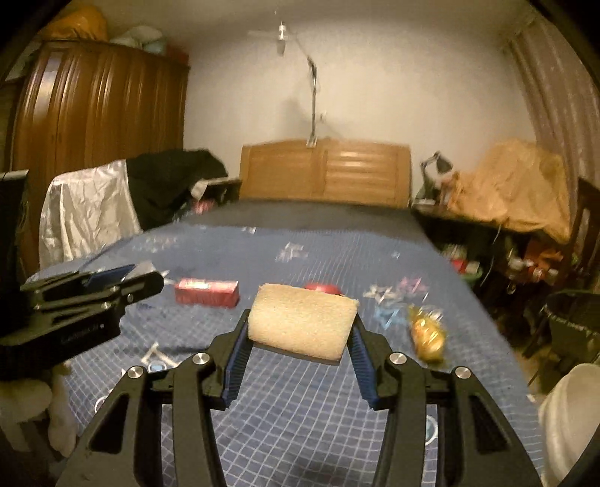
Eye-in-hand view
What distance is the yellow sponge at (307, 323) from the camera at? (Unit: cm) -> 10 cm.
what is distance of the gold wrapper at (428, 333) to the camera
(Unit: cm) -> 27 cm.
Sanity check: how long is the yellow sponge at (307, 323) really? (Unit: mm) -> 47 mm.
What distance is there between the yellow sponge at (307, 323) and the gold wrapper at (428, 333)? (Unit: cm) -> 26 cm.
